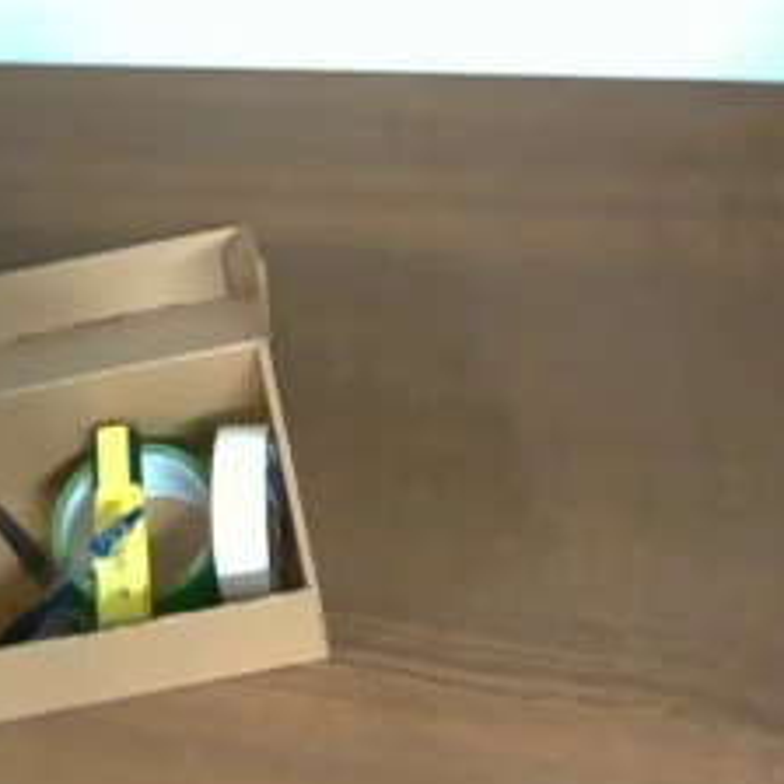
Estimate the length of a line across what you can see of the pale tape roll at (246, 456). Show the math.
Real span ≈ 8.1 cm
Opposite edges: (245, 428), (245, 596)
Span in the image = 596 - 428 = 168 px
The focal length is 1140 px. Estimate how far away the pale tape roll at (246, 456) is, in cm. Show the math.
Depth = focal length · real span / span in the image = 1140 · 8.1 / 168 = 55.0 cm
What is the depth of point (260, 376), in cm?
59.7
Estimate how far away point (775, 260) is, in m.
0.66
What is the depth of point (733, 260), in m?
0.67
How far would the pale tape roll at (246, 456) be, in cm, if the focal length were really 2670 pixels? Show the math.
Depth = focal length · real span / span in the image = 2670 · 8.1 / 168 = 128.7 cm
